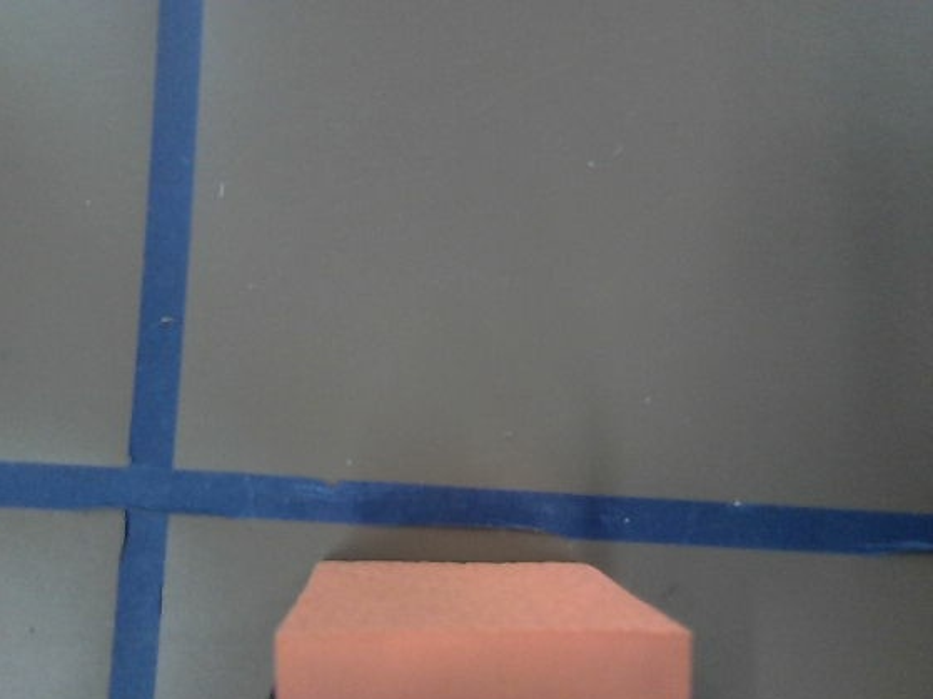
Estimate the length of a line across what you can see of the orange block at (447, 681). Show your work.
Actual size ≈ 5.8 cm
Endpoints: (276, 681), (690, 681)
Size in the image = 690 − 276 = 414 px
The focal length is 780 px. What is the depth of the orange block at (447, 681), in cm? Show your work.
Distance = focal length × actual size ÷ size in the image = 780 × 5.8 ÷ 414 = 10.9 cm
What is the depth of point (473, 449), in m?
0.170
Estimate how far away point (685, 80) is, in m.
0.174
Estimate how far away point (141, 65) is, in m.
0.174
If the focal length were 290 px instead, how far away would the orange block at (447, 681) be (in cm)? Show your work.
Distance = focal length × actual size ÷ size in the image = 290 × 5.8 ÷ 414 = 4.1 cm
